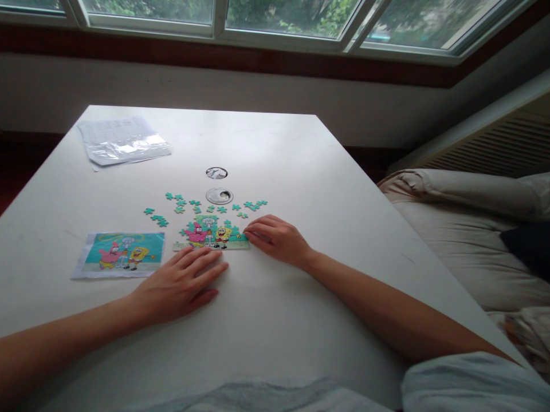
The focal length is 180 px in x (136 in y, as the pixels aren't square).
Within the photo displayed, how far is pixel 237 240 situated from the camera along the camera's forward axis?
36.4cm

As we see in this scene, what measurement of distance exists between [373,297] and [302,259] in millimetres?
111

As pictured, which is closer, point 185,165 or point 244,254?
point 244,254

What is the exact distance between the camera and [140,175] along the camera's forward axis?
0.379 meters

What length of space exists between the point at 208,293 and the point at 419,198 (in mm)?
1421

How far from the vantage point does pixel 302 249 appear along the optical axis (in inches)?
13.36

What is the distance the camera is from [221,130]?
23.84 inches

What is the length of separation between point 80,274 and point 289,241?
0.374 m

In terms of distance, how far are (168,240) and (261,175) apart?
0.332 m

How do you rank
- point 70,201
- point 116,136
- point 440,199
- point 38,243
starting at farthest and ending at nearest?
1. point 440,199
2. point 116,136
3. point 70,201
4. point 38,243

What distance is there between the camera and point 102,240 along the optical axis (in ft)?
0.864

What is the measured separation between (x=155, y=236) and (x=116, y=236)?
3.04 inches

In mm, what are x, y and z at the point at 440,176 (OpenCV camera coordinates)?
(845, -211, 1318)

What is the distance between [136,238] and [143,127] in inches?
20.22

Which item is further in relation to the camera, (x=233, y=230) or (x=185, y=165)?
(x=185, y=165)

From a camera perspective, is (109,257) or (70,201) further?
(70,201)

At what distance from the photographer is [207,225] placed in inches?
14.19

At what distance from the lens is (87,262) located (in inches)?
9.27

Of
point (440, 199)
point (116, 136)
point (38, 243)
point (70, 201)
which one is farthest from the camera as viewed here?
point (440, 199)

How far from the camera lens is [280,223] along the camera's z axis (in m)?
0.351

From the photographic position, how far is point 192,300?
0.802 feet

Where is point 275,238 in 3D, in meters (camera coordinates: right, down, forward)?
(-0.001, 0.076, 0.330)

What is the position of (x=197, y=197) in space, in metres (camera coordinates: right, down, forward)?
(-0.180, -0.026, 0.396)
